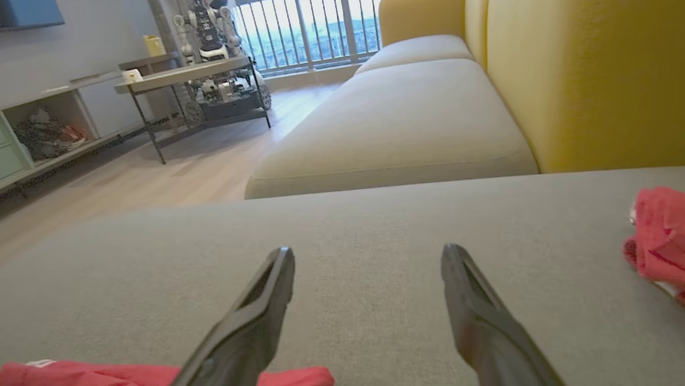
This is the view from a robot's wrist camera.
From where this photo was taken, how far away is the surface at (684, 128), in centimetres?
Somewhere near 48.8 centimetres.

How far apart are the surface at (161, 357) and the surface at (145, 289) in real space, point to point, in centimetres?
~10.7 centimetres

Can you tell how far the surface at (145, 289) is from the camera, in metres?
Close to 0.362 metres.

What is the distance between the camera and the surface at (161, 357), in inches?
10.8 inches.

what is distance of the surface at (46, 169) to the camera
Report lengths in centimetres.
It's 224.4 centimetres away.

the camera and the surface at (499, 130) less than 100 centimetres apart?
yes

